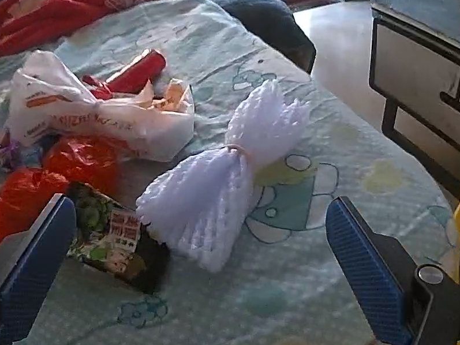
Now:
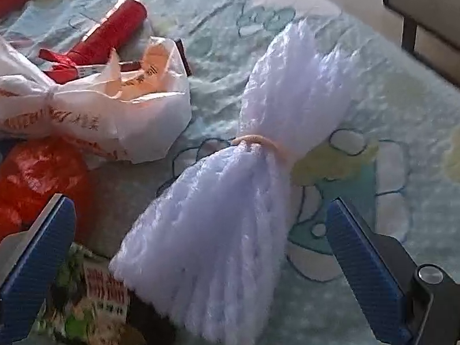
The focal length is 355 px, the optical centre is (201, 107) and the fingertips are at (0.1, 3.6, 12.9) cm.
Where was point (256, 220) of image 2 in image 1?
[229, 191]
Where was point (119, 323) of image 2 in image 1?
[129, 252]
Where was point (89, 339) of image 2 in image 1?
[106, 261]
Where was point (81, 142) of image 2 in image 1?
[114, 141]
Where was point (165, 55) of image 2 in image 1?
[181, 91]
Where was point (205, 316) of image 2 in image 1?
[191, 242]
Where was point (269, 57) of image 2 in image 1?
[250, 99]
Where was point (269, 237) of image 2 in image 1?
[236, 203]
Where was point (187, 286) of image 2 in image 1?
[180, 227]
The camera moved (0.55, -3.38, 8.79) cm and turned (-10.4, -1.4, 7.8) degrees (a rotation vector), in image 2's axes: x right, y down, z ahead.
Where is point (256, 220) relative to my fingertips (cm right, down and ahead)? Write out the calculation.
In image 1: (229, 191)
Lens distortion: small
Without the rotation = (229, 191) rotated by (10.4, 1.4, -7.8) degrees = (244, 120)
Shift in y = 120 − 220 = -100 px
Pixels from centre = 120 − 107 = 13 px
Depth = (focal length × move down − pixels from centre × move ahead) / shift = (355 × (-3.38) − 13 × 8.79) / (-100) = (-1199.9 − 114.27) / (-100) = -1314.17 / (-100) = 13.1 cm
Right of the camera = (x − centre x) × depth / focal length = (256 − 201) × 13.1 / 355 = 2.0 cm
Down from the camera = (y − centre y) × depth / focal length = (220 − 107) × 13.1 / 355 = 4.2 cm
From the fingertips = (right, down, depth) − fingertips = (2.0, 4.2, 13.1) − (0.1, 3.6, 12.9) = (1.9, 0.6, 0.2) cm
Between the fingers? yes
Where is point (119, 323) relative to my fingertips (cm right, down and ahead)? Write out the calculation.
In image 1: (129, 252)
Lens distortion: too large to triangulate
Estimated depth ≈ 12.3 cm
Right of the camera ≈ -3.4 cm
Down from the camera ≈ 8.8 cm
From the fingertips = (right, down, depth) − fingertips = (-3.4, 8.8, 12.3) − (0.1, 3.6, 12.9) = (-3.5, 5.2, -0.6) cm
Between the fingers? no
